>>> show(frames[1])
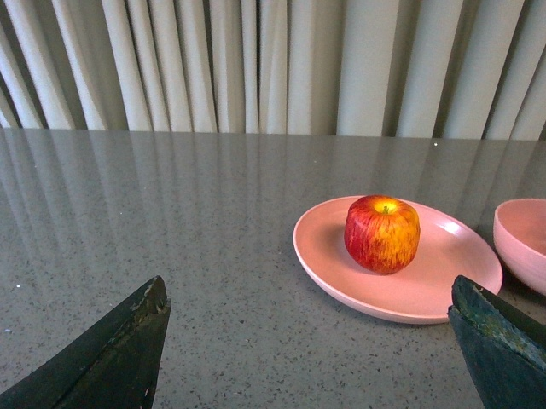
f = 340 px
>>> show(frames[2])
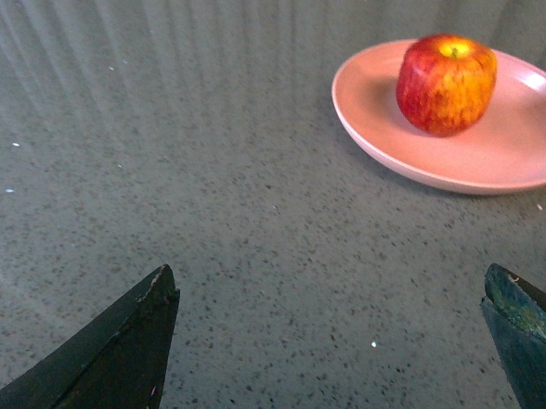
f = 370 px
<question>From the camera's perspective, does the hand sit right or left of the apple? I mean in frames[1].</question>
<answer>left</answer>
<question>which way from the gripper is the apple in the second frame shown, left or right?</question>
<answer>right</answer>
